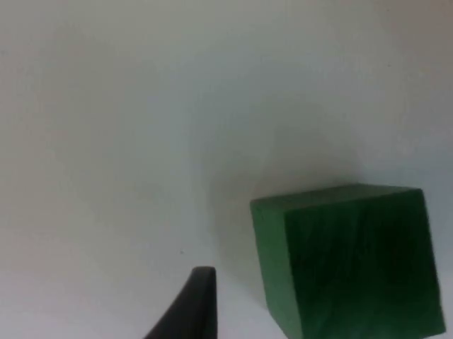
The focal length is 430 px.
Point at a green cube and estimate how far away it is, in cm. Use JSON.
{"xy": [350, 262], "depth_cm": 14.0}
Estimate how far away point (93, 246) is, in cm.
17.5
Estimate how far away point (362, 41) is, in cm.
19.4
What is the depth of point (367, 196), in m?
0.14
